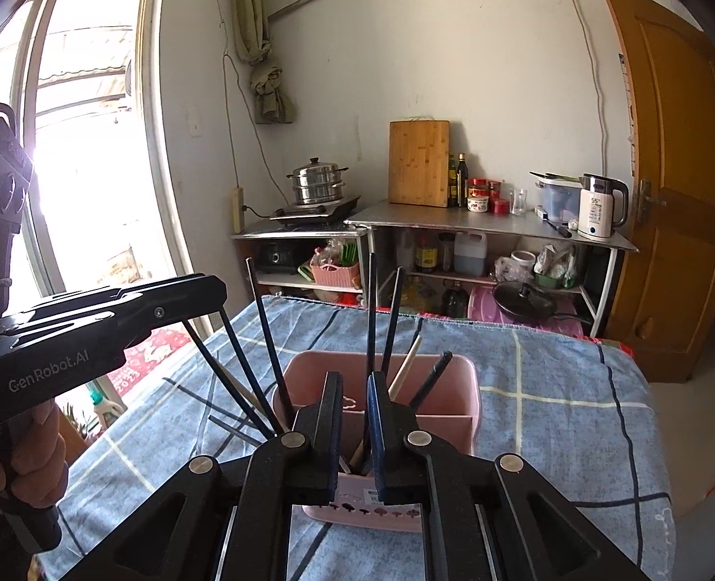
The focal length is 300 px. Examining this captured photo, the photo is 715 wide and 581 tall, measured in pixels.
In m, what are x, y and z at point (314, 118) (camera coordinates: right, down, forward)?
(-0.235, -0.968, 1.466)

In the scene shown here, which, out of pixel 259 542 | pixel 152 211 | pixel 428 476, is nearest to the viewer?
pixel 259 542

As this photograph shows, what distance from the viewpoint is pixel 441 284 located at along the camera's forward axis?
5.042 feet

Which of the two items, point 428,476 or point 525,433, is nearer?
point 428,476

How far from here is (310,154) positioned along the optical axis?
1.569 meters

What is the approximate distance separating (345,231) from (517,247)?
34.17 inches

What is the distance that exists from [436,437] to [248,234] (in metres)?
1.440

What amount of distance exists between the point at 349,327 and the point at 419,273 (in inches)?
39.94

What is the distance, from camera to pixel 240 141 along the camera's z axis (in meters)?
1.327

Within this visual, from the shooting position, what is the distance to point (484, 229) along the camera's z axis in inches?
38.46

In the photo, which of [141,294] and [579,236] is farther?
[579,236]

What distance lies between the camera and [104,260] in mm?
2664

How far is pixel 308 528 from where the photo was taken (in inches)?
8.20

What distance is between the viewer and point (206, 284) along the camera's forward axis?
0.130 meters

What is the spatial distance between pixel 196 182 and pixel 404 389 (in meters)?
1.345

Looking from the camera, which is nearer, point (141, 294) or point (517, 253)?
point (141, 294)

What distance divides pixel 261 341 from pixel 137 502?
347 mm

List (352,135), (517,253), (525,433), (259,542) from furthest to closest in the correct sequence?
(352,135) > (517,253) > (525,433) > (259,542)

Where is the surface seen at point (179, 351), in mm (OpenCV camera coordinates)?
(-1095, 362, 1578)

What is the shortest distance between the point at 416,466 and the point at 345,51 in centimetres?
177.3

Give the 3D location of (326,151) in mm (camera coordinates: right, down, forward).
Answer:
(-171, -780, 1534)

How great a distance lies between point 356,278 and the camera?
127.5 centimetres

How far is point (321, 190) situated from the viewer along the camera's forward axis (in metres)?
1.307
